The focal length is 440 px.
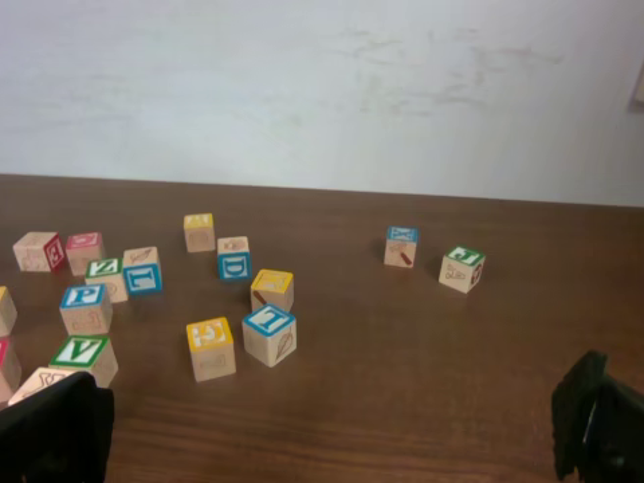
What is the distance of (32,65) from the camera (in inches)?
22.77

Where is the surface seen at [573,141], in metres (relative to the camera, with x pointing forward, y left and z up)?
(0.575, -0.331, 0.131)

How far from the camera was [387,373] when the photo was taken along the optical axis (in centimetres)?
33.5

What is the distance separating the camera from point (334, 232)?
0.53 metres

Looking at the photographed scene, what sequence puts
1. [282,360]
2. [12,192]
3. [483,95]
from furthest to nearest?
[12,192] > [483,95] > [282,360]

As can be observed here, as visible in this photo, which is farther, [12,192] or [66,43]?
[12,192]

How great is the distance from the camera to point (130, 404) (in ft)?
0.99

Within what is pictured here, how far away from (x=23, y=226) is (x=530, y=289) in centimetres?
58.3

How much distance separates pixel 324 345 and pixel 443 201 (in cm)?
33.4

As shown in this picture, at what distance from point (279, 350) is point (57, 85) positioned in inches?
20.34

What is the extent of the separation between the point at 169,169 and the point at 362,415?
48.0 centimetres

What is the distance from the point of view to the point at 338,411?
0.30 m

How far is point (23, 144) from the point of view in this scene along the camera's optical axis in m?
0.64

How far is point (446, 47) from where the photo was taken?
1.744 feet

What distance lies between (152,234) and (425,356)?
0.34 metres

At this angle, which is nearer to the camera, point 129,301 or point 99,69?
point 129,301

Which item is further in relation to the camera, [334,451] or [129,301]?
[129,301]

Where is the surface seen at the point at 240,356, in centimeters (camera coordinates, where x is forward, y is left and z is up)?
(34.5, 6.5, -9.1)

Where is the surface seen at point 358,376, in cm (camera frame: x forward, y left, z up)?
(33.2, -2.8, -10.3)

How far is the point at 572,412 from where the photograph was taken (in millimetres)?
89

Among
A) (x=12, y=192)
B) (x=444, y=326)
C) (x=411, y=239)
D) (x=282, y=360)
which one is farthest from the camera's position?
(x=12, y=192)

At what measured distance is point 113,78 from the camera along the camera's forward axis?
1.902 feet

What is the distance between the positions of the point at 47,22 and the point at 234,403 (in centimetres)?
55.2
